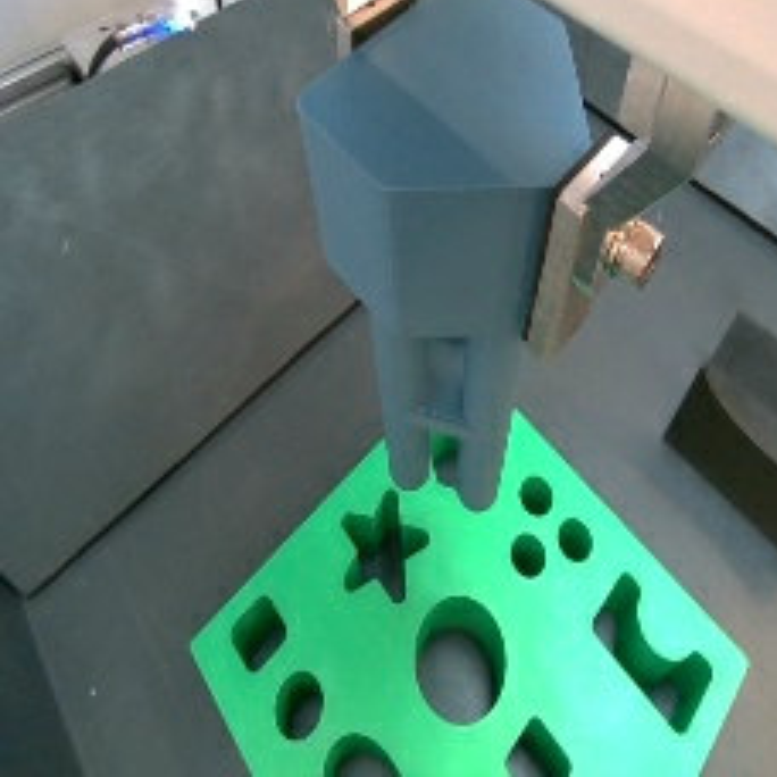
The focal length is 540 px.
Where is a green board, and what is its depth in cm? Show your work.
Pixel: (598, 662)
Edge pixels: (236, 596), (686, 596)
Size in pixels = 686 - 236 = 450 px
Physical size ≈ 27.1 cm
Depth = focal length × physical size / size in pixels = 540 × 27.1 / 450 = 32.5 cm
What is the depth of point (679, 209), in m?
0.556
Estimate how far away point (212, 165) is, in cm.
40.8
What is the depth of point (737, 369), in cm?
44.6
